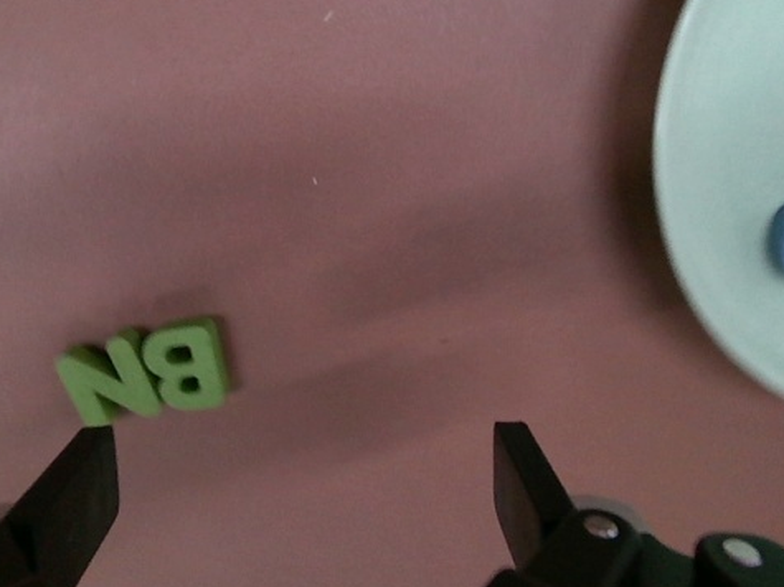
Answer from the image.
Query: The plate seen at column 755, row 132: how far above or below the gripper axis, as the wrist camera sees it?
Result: Roughly 7.7 centimetres up.
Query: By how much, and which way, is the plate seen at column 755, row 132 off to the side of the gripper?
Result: I'd say 13.9 centimetres to the right.
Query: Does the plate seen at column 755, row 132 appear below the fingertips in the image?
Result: No.
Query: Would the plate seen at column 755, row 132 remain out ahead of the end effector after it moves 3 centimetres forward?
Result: yes
